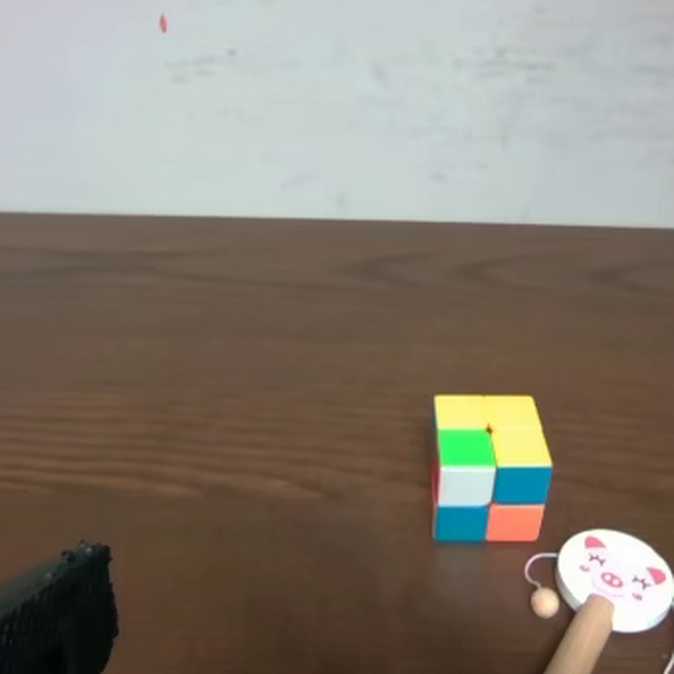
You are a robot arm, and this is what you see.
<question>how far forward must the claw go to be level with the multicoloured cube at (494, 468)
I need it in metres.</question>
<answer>0.158 metres ahead.</answer>
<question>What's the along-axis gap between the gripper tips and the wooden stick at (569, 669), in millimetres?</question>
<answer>Around 95 millimetres to go.</answer>
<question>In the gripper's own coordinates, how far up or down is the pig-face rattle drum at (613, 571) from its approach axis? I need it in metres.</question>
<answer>For the arm to point straight at the pig-face rattle drum at (613, 571), its up/down shift in the gripper frame is 0.138 metres down.</answer>
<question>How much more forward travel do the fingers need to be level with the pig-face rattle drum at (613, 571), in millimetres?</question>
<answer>The pig-face rattle drum at (613, 571) is 140 millimetres ahead.</answer>
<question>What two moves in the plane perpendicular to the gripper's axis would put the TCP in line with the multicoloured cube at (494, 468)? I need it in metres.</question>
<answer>The sideways and vertical offset from the gripper's axis to the multicoloured cube at (494, 468) is 0.035 metres to the right and 0.096 metres down.</answer>
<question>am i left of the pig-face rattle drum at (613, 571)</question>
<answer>Yes</answer>
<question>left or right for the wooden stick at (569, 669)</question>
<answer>Should be right.</answer>
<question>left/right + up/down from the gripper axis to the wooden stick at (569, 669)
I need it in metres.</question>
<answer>To center the wooden stick at (569, 669) on the tool axis, the gripper moves 0.059 metres to the right and 0.142 metres down.</answer>
